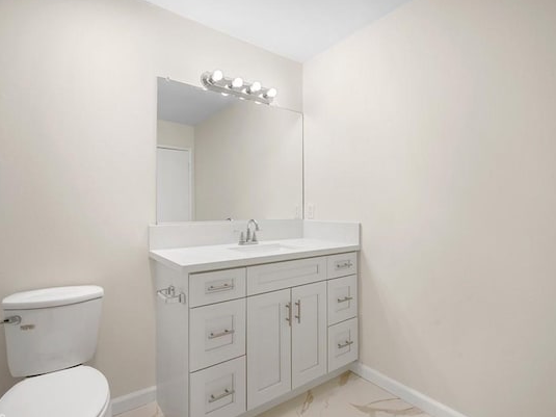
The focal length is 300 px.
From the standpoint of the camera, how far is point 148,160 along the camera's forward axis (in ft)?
5.57

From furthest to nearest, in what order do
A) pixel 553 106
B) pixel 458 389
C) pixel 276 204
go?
1. pixel 276 204
2. pixel 458 389
3. pixel 553 106

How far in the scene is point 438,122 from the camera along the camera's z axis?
163 centimetres

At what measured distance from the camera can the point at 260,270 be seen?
4.99 ft

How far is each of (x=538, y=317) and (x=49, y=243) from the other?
2.26 meters

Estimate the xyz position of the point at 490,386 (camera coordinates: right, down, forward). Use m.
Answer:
(1.00, 0.84, 1.46)

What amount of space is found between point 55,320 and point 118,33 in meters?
1.51

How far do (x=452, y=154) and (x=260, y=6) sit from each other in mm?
1381

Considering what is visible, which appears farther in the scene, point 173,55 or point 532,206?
point 173,55

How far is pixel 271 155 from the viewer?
91.0 inches

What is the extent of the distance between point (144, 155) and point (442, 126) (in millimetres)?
1649

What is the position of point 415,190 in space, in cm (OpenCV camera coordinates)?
(78, -10, 173)

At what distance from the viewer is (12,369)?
120 centimetres

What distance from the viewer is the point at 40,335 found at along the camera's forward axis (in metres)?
1.22

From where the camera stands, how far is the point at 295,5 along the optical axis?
177 cm

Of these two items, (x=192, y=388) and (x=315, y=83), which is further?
(x=315, y=83)

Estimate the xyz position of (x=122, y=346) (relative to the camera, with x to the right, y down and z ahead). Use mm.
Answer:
(-866, 765, 1598)

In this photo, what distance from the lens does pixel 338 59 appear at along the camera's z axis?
7.09 feet

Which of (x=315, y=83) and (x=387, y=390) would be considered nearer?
(x=387, y=390)

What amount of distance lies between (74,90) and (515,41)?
2.11m

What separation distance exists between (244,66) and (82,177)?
132 cm

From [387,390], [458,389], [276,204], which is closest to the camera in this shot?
[458,389]

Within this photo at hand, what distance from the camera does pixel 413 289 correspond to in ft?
5.76
